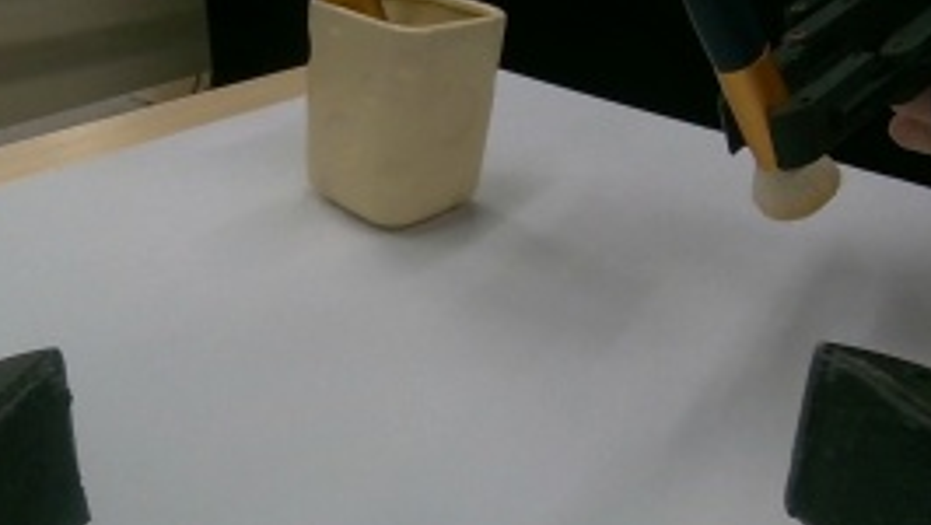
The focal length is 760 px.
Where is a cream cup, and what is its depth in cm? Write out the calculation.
Pixel: (397, 103)
Edges: (308, 100), (490, 109)
Size in the image = sqrt((490 - 308)^2 + (109 - 100)^2) = 182 px
True size: about 9.7 cm
Depth = focal length * true size / size in the image = 760 * 9.7 / 182 = 40.5 cm
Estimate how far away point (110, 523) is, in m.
0.242
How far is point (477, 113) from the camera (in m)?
0.401
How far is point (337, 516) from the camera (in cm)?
25.1
